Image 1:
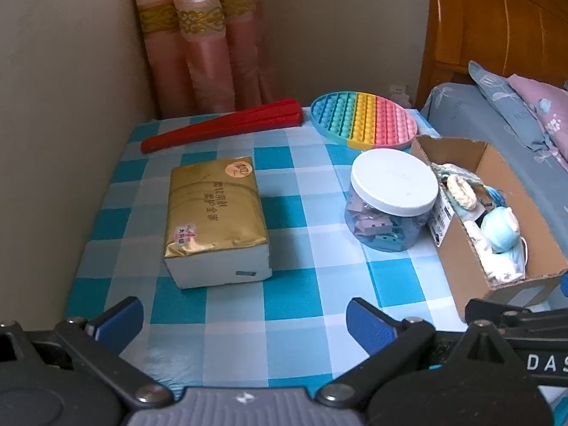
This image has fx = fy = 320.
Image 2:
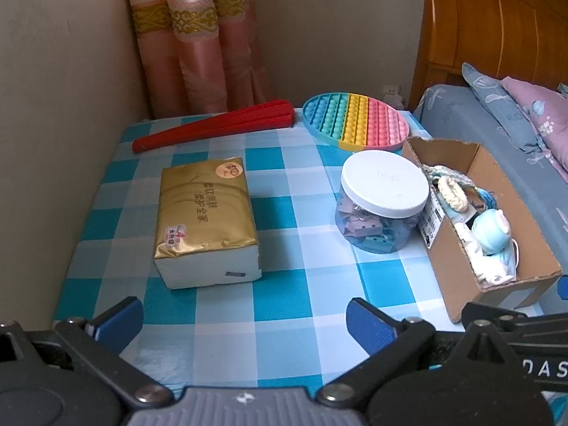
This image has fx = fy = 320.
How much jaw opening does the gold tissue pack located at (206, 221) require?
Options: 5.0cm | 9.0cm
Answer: 9.0cm
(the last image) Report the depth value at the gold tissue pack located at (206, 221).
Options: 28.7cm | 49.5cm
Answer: 28.7cm
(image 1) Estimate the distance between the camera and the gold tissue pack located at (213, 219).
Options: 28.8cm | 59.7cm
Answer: 28.8cm
